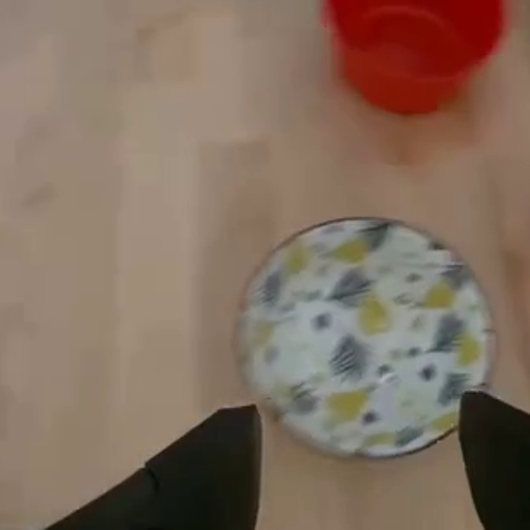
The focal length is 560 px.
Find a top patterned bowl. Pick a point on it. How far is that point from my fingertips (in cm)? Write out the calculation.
Where the fingertips would meet: at (355, 413), depth ≈ 11.0 cm
Top patterned bowl: at (365, 343), depth ≈ 31.7 cm
Forward = object depth − fingertip depth = 31.7 − 11.0 = 20.7 cm
Right of the fingertips ≈ 2.5 cm
Down from the fingertips ≈ -0.4 cm
Distance = √(forward² + right² + down²) = √(20.7² + 2.5² + (-0.4)²) = 20.9 cm
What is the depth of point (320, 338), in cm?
31.6
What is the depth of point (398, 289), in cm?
31.3
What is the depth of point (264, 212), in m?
0.352
